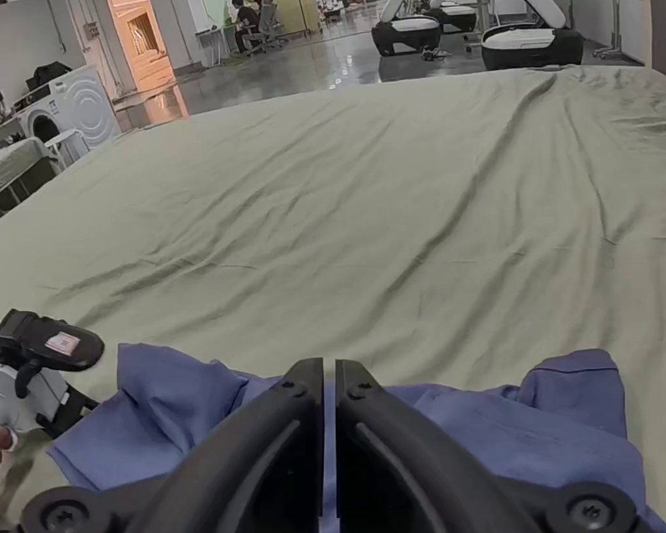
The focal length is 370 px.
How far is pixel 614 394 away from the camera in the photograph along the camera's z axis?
18.5cm

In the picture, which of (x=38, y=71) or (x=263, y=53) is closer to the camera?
(x=38, y=71)

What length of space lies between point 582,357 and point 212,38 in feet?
25.473

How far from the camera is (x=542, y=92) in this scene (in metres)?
0.670

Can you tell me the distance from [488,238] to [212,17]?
788.6 centimetres

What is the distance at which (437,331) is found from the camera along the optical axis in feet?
0.989

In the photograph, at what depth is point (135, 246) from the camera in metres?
0.510

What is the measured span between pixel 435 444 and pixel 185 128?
3.837 feet

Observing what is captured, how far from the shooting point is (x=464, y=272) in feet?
1.131

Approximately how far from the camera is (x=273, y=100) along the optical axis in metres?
1.031

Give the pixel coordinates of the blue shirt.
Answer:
(477,427)

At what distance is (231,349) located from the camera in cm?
33.2

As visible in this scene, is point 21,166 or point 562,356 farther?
point 21,166

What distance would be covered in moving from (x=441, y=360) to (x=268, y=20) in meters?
7.296

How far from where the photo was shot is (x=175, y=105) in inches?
159.50

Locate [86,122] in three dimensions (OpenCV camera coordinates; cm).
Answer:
(-192.6, -105.2, 230.3)

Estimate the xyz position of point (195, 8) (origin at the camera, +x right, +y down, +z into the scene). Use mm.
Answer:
(-2642, -4826, 5541)

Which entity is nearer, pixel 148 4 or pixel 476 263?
pixel 476 263
